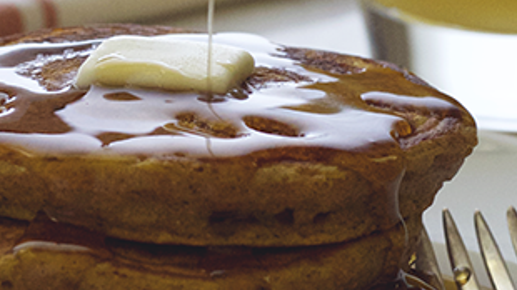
Prompt: The length of the pat of butter is what?
Response: 3.2 cm

Prompt: how far between the stack of pancakes at (162,237) and the pancake at (179,145)
Response: 1.6 cm

